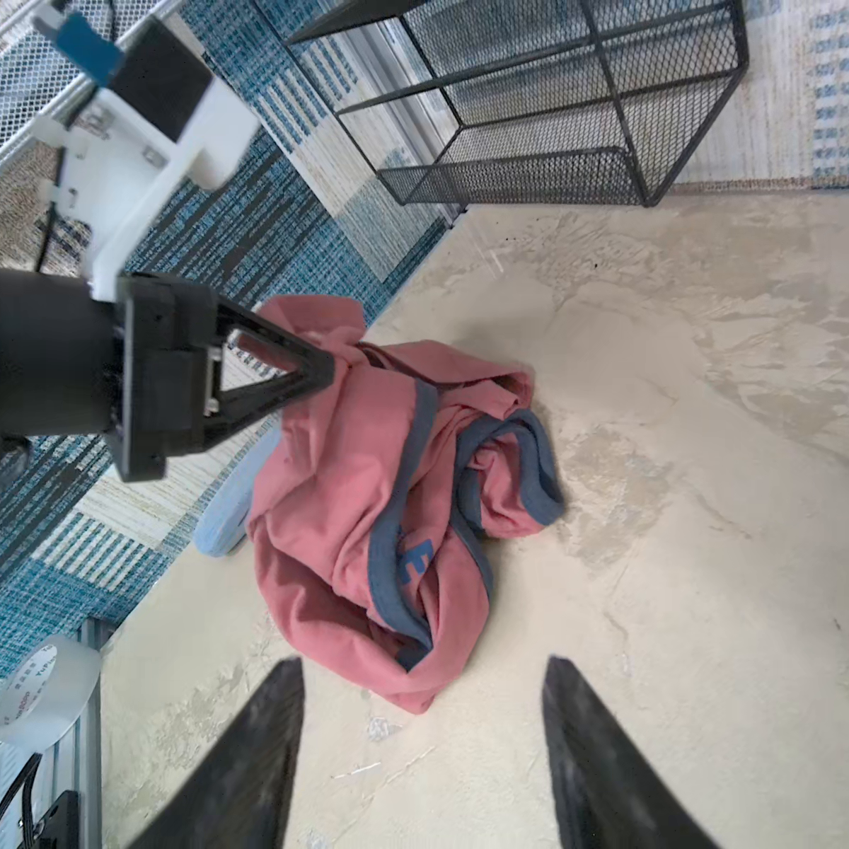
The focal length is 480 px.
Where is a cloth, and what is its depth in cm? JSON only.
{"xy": [409, 464], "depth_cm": 28.6}
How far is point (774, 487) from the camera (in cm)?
25.5
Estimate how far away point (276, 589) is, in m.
0.29
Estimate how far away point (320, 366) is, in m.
0.24
